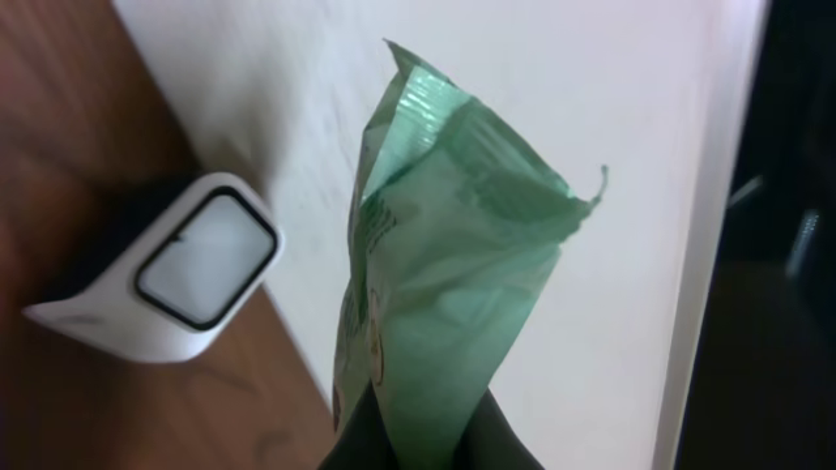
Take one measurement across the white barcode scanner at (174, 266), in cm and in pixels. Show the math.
True size ~ 13.7 cm
Endpoints: (97, 348), (249, 188)
Apparent size = sqrt((249 - 97)**2 + (348 - 188)**2) = 221 px
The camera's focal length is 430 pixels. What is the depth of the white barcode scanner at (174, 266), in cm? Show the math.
Depth = focal length * true size / apparent size = 430 * 13.7 / 221 = 26.7 cm
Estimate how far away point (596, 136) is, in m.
0.280
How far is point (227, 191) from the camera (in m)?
0.269
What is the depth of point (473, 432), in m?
0.061
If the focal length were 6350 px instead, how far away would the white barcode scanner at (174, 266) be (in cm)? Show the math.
Depth = focal length * true size / apparent size = 6350 * 13.7 / 221 = 393.6 cm
